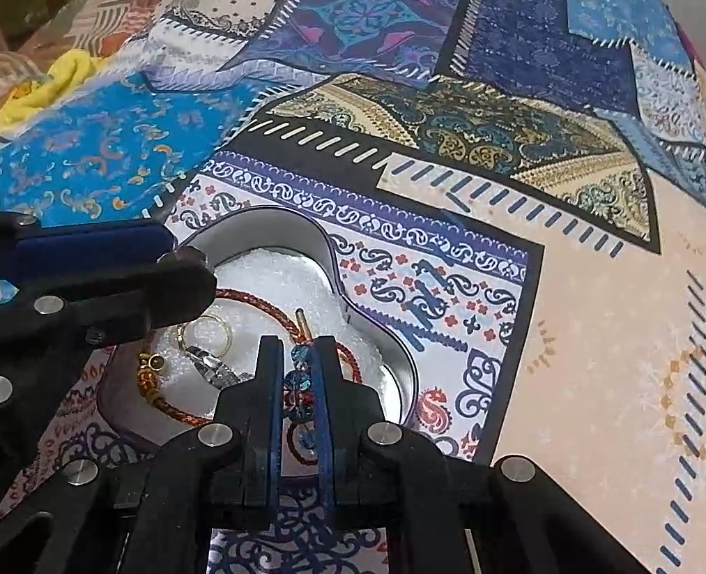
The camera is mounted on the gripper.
the heart-shaped metal tin at <261, 229> distance from the patchwork quilt at <442, 62> = 288 mm.
the patchwork quilt at <442, 62> camera distance = 351 mm.
point <598, 457> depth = 144 mm.
deeper object, the yellow cloth at <51, 82> vs the heart-shaped metal tin at <261, 229> = The yellow cloth.
distant one of point <402, 218>, point <300, 243> = Point <402, 218>.
range to point <152, 545> = 51 mm.
